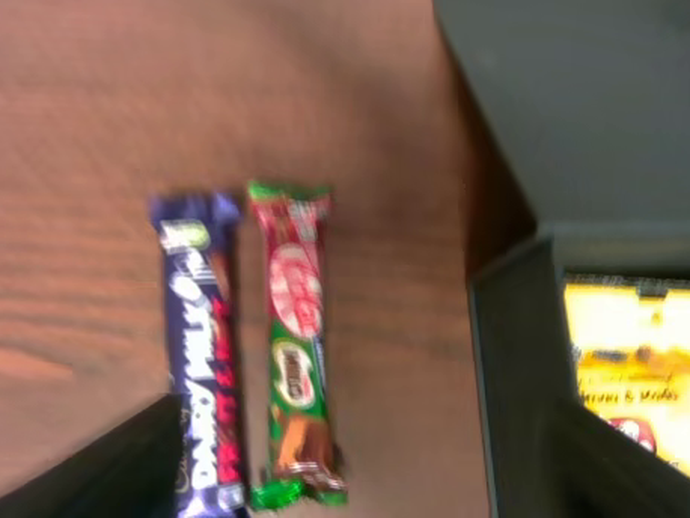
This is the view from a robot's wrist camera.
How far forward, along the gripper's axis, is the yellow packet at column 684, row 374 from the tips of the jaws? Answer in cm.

8.4

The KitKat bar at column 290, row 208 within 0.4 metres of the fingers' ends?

Yes.

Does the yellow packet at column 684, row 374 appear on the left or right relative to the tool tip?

right

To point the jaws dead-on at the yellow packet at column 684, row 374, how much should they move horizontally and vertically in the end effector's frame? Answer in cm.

right by 13.0 / down by 6.1

